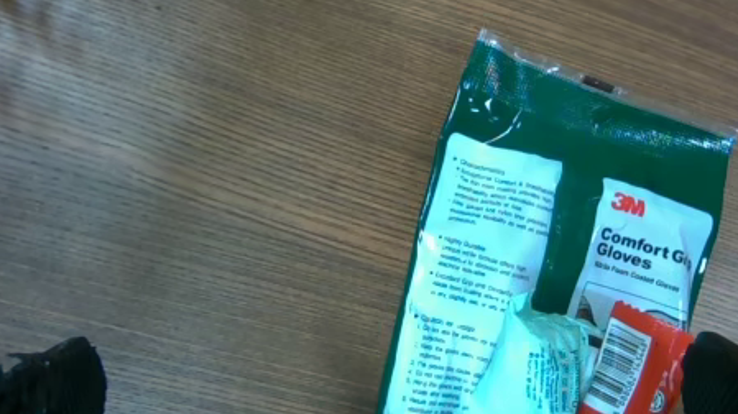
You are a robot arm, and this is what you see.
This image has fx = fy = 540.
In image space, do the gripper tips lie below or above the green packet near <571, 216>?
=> Below
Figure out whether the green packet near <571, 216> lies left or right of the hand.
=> Right
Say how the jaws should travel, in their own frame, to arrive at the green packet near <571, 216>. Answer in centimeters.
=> Right: 7.2 centimetres, then down: 4.4 centimetres, then forward: 12.9 centimetres
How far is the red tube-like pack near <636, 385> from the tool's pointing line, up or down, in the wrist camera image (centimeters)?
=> Down: 7.6 centimetres
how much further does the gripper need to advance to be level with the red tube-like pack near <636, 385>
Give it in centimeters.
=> 6.6 centimetres
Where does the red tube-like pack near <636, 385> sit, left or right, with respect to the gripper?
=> Right
